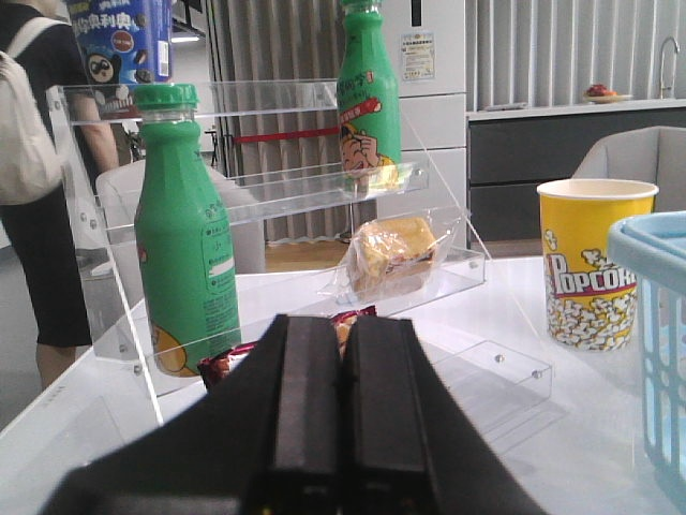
How far away from the viewer does pixel 267,441 sit? Roughly is fine. Answer in a sentence.
I'd estimate 3 inches.
what is distance of pixel 488,418 to the camera
Roughly is fine. Tell me briefly.
Roughly 19 inches.
For pixel 333,334 and pixel 668,271, whose distance to the camera is larger? Answer in a sentence.
That's pixel 668,271.
Next, the distance between pixel 333,334 and pixel 668,271. Roughly is fine. Tell me briefly.
About 11 inches.
Which would the camera see as farther away: pixel 91,484 or pixel 623,249? Tell me briefly.
Farther: pixel 623,249
